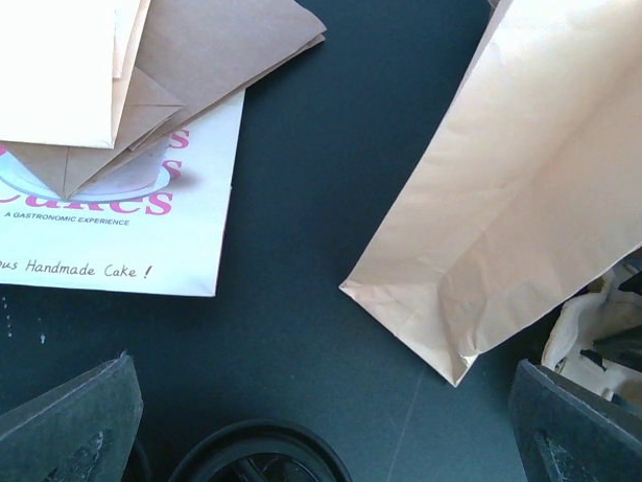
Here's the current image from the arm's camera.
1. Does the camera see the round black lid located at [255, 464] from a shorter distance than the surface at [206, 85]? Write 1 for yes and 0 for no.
1
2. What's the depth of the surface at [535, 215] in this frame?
19.0cm
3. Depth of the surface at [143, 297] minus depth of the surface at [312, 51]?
-14.1cm
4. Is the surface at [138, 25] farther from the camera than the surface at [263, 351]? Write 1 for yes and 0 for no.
1
